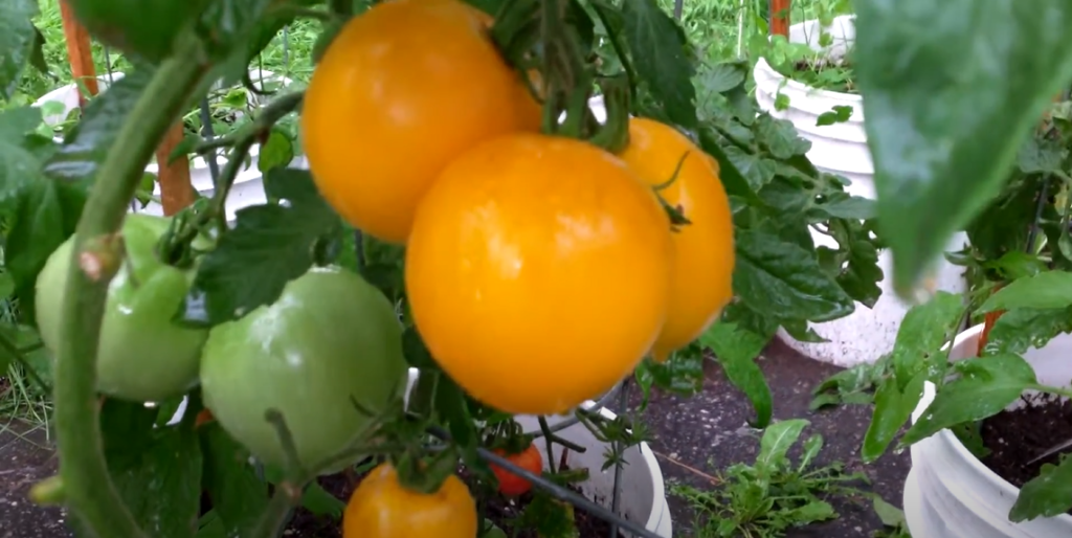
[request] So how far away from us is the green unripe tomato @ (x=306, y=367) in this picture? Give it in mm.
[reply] 507
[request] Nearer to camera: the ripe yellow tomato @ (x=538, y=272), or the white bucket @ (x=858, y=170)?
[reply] ripe yellow tomato
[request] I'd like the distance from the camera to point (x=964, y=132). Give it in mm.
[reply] 309
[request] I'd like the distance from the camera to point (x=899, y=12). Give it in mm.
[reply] 314
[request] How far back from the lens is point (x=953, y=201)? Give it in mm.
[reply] 308
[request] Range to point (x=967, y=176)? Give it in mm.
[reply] 308
